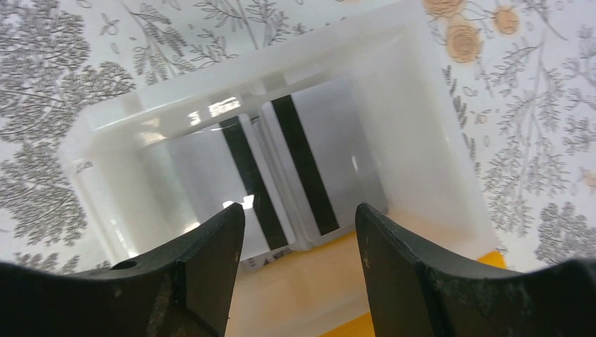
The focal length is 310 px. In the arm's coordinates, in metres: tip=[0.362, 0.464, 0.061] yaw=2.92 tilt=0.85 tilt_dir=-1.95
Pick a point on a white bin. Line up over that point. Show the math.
White bin: at (232, 88)
Going straight down, the gripper lands at: (286, 197)
Gap right in the picture ~ -0.031 m
Gap up in the picture ~ 0.054 m
Picture right, in the arm's axes = (cos(yaw), sin(yaw)) = (cos(2.92), sin(2.92)) = (-0.976, 0.220)
Picture up, in the arm's axes = (-sin(yaw), cos(yaw)) = (-0.220, -0.976)
Move = gap right * picture right + gap up * picture up = -0.031 * (-0.976, 0.220) + 0.054 * (-0.220, -0.976) = (0.018, -0.060) m
Goal = tip + move = (0.362, 0.464) + (0.018, -0.060) = (0.380, 0.404) m
Distance to move = sqrt(0.018**2 + (-0.060)**2) = 0.063 m
Lined up before moving (within 0.02 m)? 0.063 >= 0.02, so no
